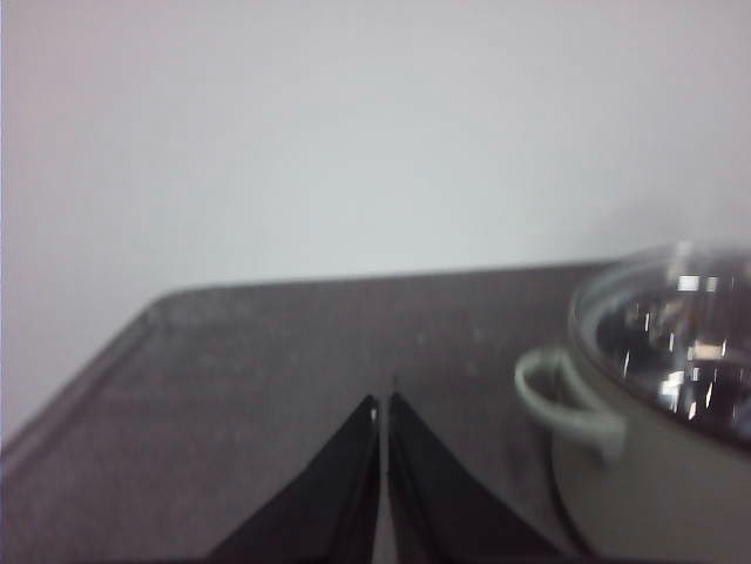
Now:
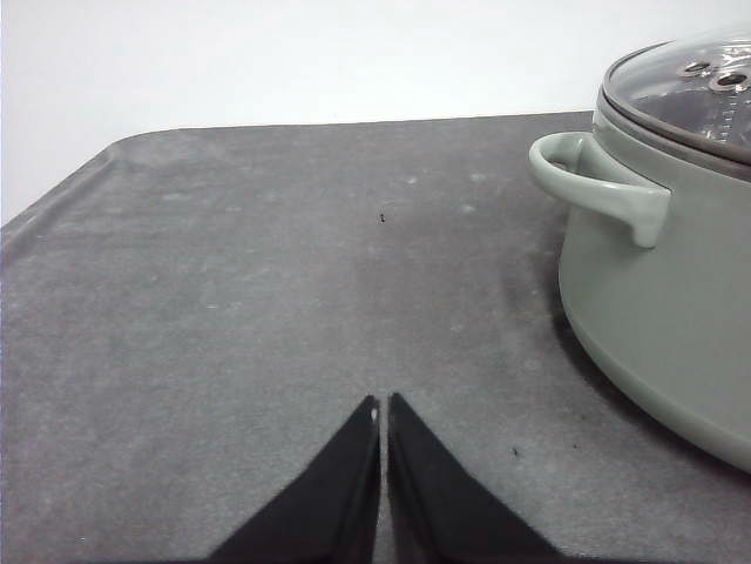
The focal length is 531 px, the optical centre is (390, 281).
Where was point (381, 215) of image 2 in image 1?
[394, 377]
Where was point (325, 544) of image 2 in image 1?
on the gripper
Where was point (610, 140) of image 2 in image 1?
[578, 365]
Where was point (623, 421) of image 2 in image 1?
out of view
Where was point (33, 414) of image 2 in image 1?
out of view
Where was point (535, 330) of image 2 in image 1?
[535, 506]
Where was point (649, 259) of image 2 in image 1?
[616, 472]
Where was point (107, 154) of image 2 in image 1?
[147, 315]
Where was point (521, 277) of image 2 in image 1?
[521, 447]
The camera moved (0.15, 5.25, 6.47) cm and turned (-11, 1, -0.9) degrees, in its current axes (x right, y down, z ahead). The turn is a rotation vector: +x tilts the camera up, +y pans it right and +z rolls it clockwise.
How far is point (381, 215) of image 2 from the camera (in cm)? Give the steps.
In image 1: (394, 377)
Lens distortion: small
Without the rotation = (394, 377) rotated by (11, -1, 0.9) degrees = (384, 274)
Parallax in y = 274 - 215 = 59 px
Pixels from centre = 274 - 281 = -7 px
Depth = (focal length * move down - pixels from centre * move ahead) / parallax = (531 * 5.25 - (-7) * 6.47) / 59 = (2787.75 - (-45.29)) / 59 = 2833.04 / 59 = 48.0 cm
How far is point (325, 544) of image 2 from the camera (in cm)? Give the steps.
In image 1: it moves with the camera, so can't triangulate
Estimated depth ≈ 7.1 cm
